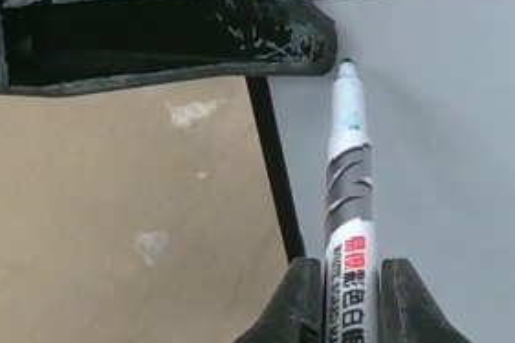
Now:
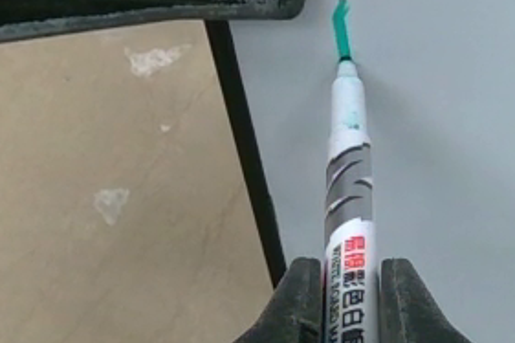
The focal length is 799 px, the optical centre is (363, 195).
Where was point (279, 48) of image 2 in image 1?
[311, 100]
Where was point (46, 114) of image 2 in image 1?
[92, 162]
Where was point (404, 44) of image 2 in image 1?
[423, 98]
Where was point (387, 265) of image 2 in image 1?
on the gripper
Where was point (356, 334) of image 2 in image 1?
on the gripper
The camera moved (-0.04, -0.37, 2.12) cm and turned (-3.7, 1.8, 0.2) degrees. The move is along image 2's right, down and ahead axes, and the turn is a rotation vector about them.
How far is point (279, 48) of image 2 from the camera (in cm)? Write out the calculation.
In image 1: (311, 100)
Lens distortion: small
Without the rotation = (311, 100) rotated by (3.7, -1.8, -0.2) degrees = (285, 47)
Shift in x = 285 - 279 = 6 px, too small to triangulate
Depth by eye ~ 19.8 cm
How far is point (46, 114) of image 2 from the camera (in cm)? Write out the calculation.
In image 1: (92, 162)
Lens distortion: small
Without the rotation = (92, 162) rotated by (3.7, -1.8, -0.2) degrees = (62, 110)
Shift in x = 62 - 46 = 16 px
Pixels from centre = 62 - 363 = -301 px
Depth = (focal length * move right - pixels from centre * move ahead) / shift = (799 * (-0.04) - (-301) * 2.12) / 16 = (-31.96 - (-638.12)) / 16 = 606.16 / 16 = 37.9 cm
